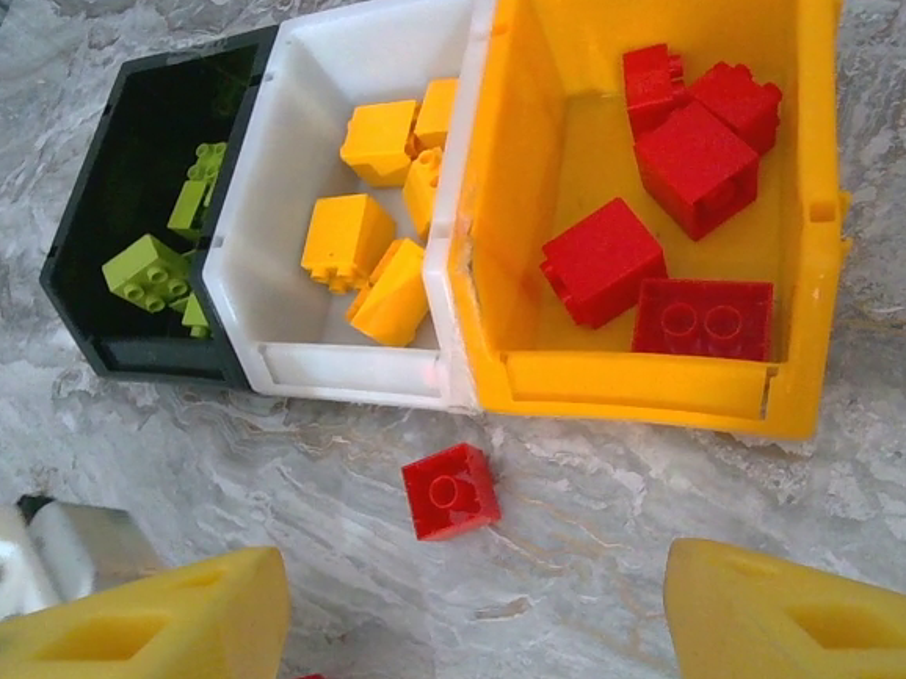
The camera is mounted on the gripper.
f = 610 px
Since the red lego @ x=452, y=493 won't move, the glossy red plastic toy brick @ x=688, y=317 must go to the left in the image to meet it.
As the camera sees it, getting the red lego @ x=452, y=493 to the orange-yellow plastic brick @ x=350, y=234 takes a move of 5.2 centimeters left, 11.6 centimeters up and 4.6 centimeters forward.
